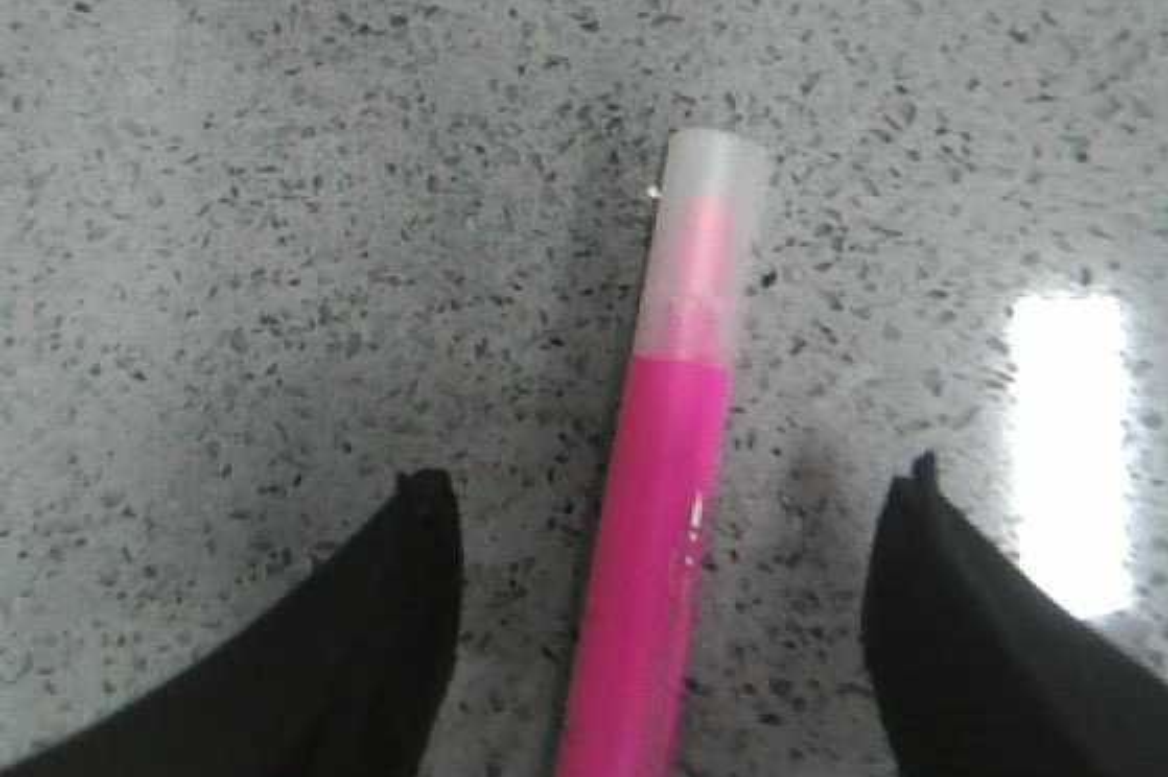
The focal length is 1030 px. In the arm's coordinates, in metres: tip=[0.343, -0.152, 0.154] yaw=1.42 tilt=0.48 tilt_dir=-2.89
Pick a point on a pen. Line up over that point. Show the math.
Pen: at (673, 422)
Spot straight below the gripper: (703, 505)
Gap right in the picture ≈ -0.005 m
Gap up in the picture ≈ 0.011 m
Picture right, in the arm's axes = (cos(yaw), sin(yaw)) = (cos(1.42), sin(1.42)) = (0.150, 0.989)
Picture up, in the arm's axes = (-sin(yaw), cos(yaw)) = (-0.989, 0.150)
Move = gap right * picture right + gap up * picture up = -0.005 * (0.150, 0.989) + 0.011 * (-0.989, 0.150) = (-0.012, -0.003) m
New position = tip + move = (0.343, -0.152) + (-0.012, -0.003) = (0.331, -0.155) m
Length of the move = sqrt((-0.012)^2 + (-0.003)^2) = 0.012 m
Already lined up (within 0.02 m)? 0.012 < 0.02, so yes
